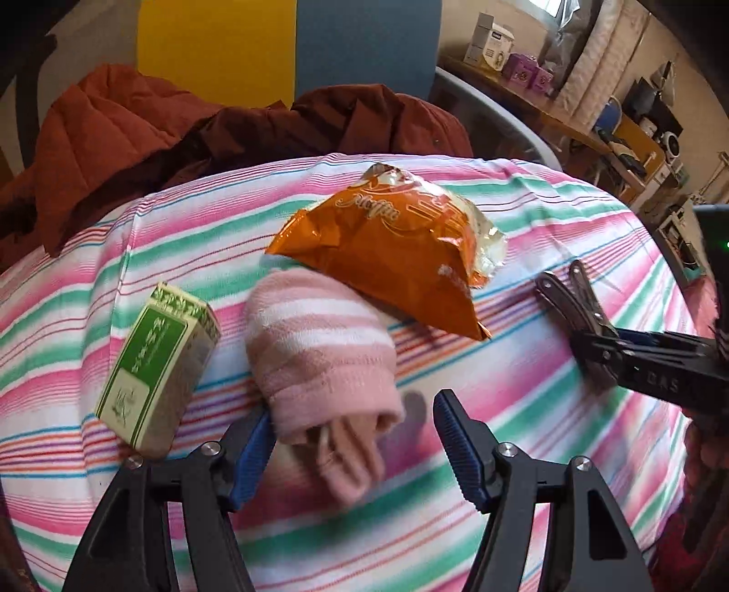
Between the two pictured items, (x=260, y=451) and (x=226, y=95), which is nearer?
(x=260, y=451)

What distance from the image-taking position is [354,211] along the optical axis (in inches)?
4.66

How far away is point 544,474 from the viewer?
0.063 m

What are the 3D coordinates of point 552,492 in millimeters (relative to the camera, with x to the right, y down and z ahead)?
(60, 54, 58)

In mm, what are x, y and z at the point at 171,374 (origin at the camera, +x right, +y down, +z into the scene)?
(-73, 22, 90)

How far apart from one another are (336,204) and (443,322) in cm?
7.4

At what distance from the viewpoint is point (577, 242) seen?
0.692 ft

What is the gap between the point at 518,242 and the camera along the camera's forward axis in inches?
7.51

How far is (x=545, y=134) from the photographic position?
0.505 meters

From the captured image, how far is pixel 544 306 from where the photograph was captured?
168 millimetres

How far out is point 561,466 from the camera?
0.212ft

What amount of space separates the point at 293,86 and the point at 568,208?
609 mm

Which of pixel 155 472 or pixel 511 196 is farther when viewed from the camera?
pixel 511 196

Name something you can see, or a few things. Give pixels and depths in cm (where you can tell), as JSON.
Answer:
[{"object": "striped cloth", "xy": [546, 219], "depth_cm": 20.6}, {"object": "rust-red jacket", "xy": [114, 137]}, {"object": "green box", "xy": [155, 364], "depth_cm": 8.8}, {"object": "clamp", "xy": [572, 300], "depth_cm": 15.5}, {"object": "orange snack bag", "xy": [387, 255], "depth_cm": 11.9}, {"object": "pink striped sock", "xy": [319, 364], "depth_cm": 9.2}]

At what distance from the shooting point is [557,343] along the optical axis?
0.515ft

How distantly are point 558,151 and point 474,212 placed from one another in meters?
0.909

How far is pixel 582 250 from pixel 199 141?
0.413 m
